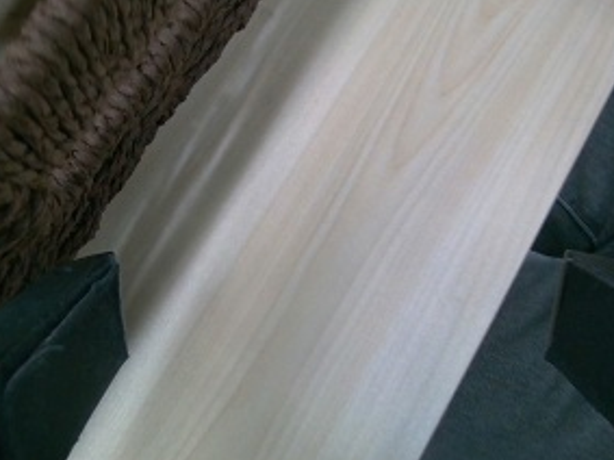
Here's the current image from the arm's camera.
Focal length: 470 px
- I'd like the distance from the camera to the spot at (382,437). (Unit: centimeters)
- 18.9 centimeters, roughly.
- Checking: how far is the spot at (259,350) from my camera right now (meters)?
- It's 0.179 meters away.
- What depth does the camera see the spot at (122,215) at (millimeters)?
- 171 millimeters from the camera.
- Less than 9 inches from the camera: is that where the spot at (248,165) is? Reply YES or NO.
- YES
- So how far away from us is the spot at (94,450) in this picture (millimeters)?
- Somewhere near 163 millimeters.
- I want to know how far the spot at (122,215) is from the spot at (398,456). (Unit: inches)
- Estimated: 5.7 inches.
